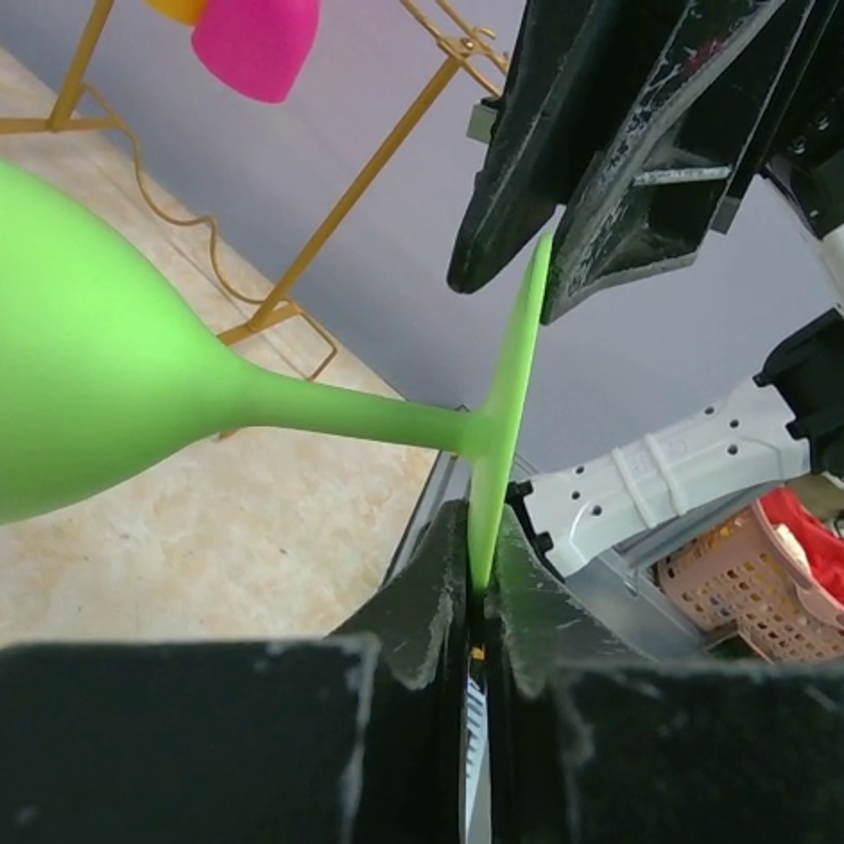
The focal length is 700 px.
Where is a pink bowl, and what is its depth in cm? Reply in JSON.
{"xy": [253, 43], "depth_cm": 52.6}
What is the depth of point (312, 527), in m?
0.573
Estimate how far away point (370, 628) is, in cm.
8.4
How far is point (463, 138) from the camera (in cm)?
69.2
